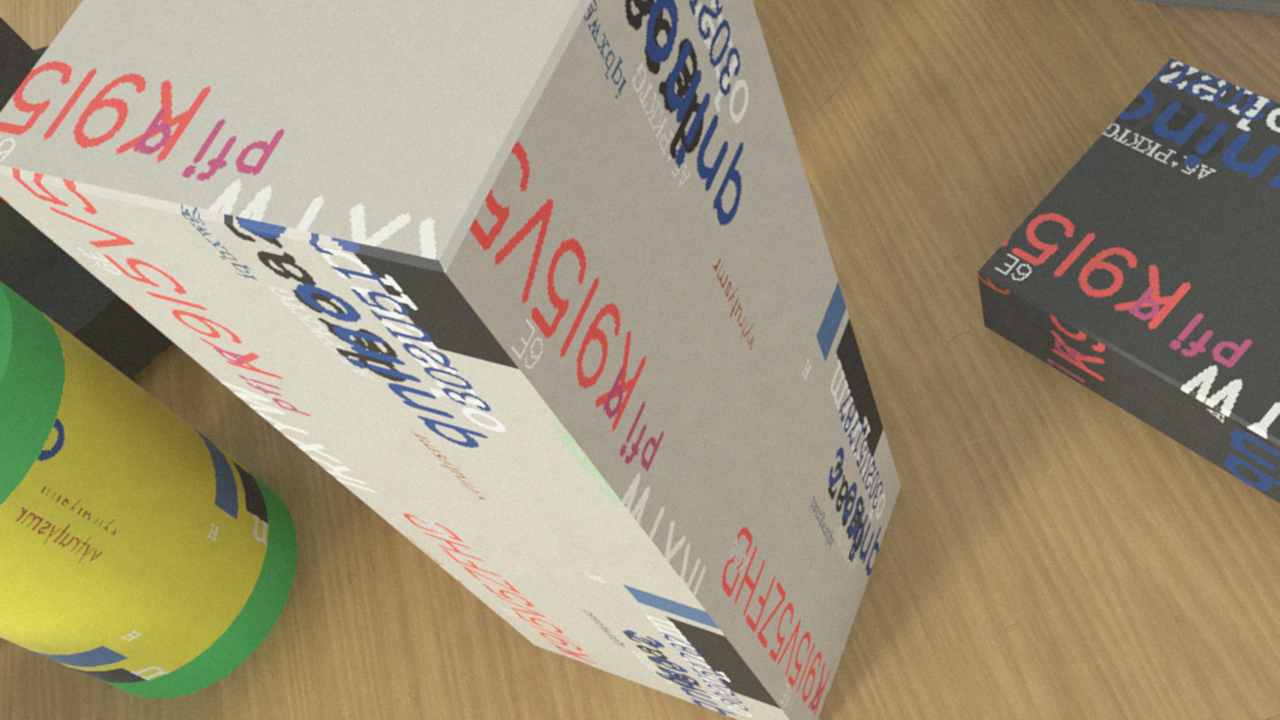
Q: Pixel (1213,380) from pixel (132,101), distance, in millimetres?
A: 218
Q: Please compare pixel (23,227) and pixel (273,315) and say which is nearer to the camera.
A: pixel (273,315)
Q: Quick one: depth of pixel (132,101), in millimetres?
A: 149
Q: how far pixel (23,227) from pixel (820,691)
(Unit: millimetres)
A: 265
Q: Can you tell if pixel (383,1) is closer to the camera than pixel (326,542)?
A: Yes.
